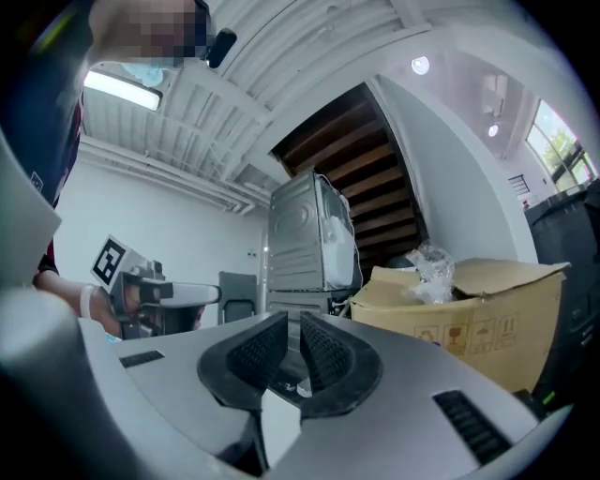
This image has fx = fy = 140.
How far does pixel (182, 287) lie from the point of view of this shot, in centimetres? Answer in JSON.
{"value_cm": 14.4}
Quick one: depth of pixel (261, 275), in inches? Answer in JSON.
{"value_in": 97.0}
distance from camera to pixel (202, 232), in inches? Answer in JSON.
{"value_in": 76.9}
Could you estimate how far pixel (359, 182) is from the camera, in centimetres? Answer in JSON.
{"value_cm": 158.3}
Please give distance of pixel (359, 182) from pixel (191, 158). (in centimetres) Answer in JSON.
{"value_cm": 233.8}
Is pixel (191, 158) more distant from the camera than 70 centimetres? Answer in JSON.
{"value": true}
